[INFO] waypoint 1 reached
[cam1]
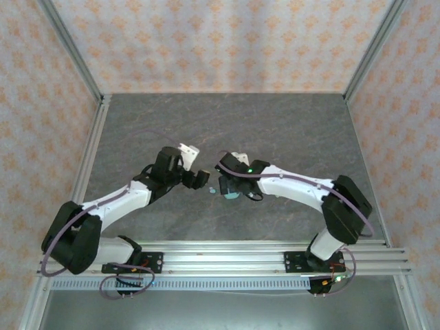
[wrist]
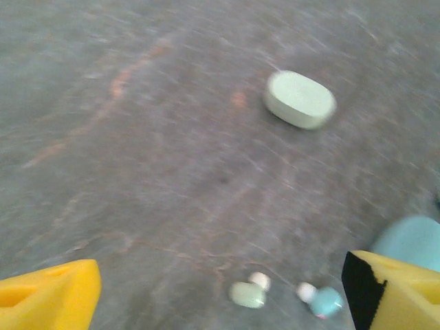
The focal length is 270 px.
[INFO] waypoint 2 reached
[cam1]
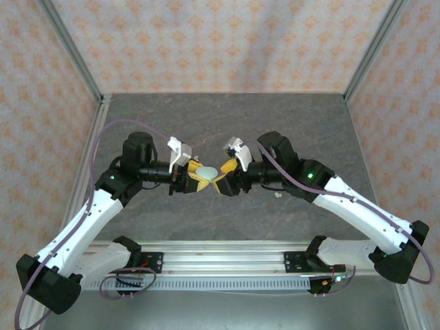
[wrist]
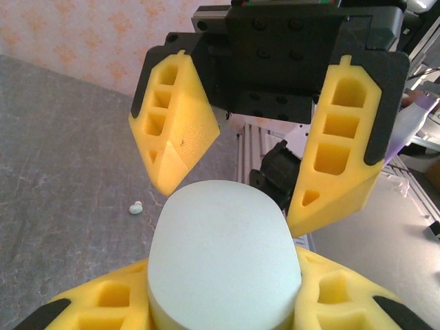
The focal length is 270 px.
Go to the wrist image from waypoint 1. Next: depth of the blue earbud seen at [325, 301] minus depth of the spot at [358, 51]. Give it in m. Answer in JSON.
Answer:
{"estimate_m": -0.128}
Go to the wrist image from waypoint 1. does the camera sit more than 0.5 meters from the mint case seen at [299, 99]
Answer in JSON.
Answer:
{"estimate": false}
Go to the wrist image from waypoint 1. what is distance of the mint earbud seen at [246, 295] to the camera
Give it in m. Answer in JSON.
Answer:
{"estimate_m": 0.170}
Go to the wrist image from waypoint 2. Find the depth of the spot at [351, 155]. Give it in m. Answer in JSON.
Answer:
{"estimate_m": 0.090}
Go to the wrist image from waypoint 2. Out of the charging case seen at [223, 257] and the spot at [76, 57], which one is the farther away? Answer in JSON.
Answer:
{"estimate": "spot at [76, 57]"}
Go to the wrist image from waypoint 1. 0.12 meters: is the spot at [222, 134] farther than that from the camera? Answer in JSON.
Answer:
{"estimate": true}
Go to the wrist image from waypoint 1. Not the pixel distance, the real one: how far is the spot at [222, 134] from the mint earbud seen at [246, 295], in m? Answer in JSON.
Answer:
{"estimate_m": 0.128}
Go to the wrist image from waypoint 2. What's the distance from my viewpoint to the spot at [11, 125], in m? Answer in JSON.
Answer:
{"estimate_m": 0.513}
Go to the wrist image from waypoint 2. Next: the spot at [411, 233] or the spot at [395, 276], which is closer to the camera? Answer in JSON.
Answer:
{"estimate": "spot at [395, 276]"}
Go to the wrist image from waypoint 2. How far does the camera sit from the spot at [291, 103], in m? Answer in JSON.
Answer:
{"estimate_m": 0.151}
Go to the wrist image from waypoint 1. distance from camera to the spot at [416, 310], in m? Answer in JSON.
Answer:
{"estimate_m": 0.062}
